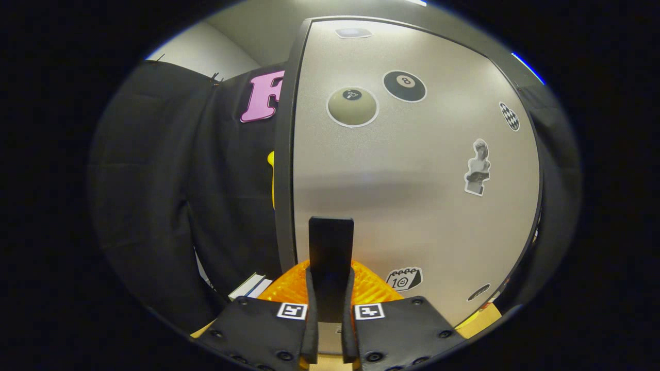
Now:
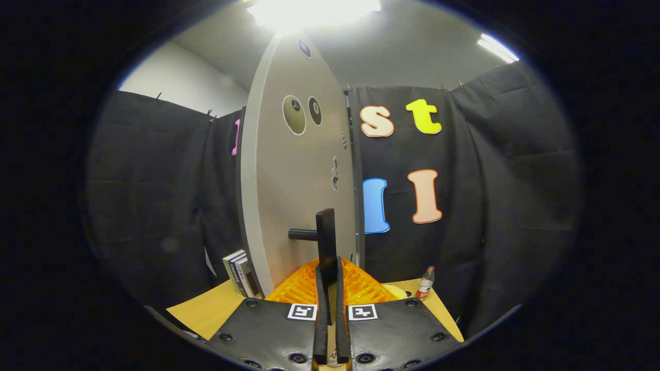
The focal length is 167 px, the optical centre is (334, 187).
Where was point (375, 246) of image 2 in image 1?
hidden
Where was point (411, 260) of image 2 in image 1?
hidden
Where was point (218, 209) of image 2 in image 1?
[216, 199]
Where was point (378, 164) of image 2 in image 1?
hidden
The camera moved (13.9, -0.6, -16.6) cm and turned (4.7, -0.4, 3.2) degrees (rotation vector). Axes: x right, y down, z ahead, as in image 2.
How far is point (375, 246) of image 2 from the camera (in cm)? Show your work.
Match in image 1: hidden, so can't triangulate
Estimated depth ≈ 84.8 cm
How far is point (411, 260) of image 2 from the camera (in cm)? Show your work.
Match in image 1: hidden, so can't triangulate
Estimated depth ≈ 79.8 cm
